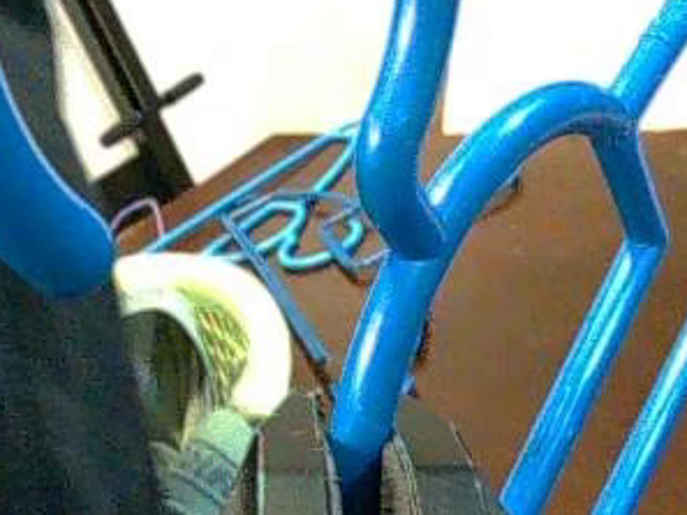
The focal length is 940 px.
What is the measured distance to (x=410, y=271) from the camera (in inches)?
3.79

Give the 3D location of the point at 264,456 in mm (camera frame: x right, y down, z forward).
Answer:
(-8, 19, 89)

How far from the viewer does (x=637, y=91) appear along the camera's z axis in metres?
0.126

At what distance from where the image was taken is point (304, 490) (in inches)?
3.32

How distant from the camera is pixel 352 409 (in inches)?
3.69

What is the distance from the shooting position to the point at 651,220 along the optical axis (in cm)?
14.1

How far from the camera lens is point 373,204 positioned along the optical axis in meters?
0.095

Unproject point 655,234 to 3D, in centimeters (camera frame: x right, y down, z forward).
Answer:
(4.6, -0.3, 14.4)

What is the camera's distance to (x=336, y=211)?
0.661m

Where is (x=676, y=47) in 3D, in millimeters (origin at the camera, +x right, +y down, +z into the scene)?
(44, -28, 131)

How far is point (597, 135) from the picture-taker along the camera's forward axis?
12.2cm

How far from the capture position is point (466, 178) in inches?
3.93
